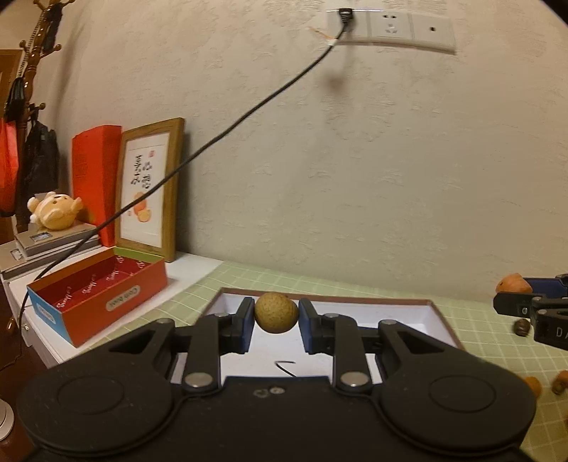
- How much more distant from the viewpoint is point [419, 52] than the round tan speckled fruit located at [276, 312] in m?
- 0.227m
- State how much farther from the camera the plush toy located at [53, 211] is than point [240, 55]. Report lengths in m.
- 0.081m
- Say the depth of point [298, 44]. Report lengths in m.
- 0.442m
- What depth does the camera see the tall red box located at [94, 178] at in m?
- 0.643m
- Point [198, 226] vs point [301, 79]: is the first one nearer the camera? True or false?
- false
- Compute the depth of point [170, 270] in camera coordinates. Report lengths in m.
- 0.563m
